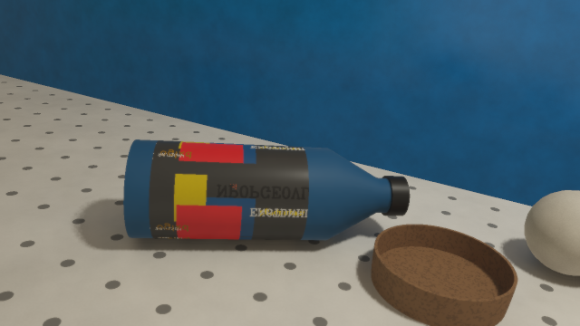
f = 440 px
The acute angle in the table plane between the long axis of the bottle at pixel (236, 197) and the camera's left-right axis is 7 degrees.
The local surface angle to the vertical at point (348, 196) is 19 degrees.
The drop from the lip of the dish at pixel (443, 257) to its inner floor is 1.7 cm.
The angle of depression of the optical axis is 20 degrees.
